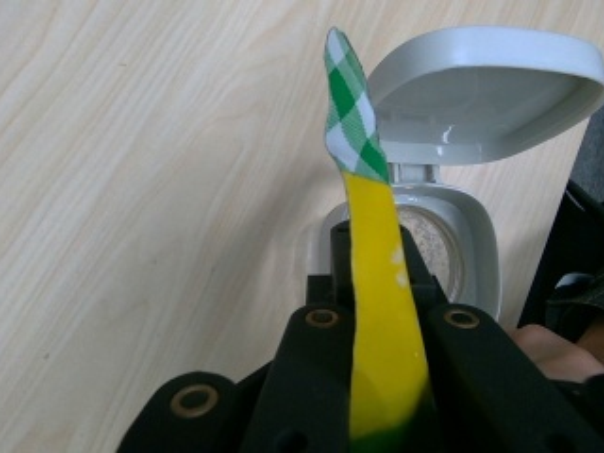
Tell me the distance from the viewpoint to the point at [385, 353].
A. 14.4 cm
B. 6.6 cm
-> B
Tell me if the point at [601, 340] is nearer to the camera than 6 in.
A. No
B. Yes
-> A
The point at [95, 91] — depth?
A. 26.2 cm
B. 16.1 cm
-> A
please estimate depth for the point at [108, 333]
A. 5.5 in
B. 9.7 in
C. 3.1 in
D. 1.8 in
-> B
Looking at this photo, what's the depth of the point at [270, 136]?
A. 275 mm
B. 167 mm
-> A
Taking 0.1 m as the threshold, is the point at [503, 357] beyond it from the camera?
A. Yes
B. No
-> B
